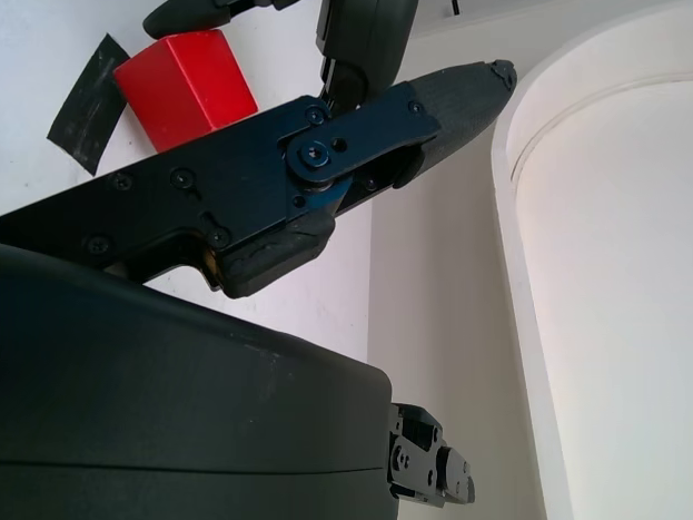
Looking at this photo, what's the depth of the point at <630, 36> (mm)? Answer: 674 millimeters
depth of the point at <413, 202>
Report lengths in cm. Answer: 77.2 centimeters
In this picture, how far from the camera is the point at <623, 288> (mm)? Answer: 575 millimeters
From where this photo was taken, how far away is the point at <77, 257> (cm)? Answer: 6.8 centimeters
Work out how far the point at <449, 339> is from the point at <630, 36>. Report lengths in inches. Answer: 21.9 inches
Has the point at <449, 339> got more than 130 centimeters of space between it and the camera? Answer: No
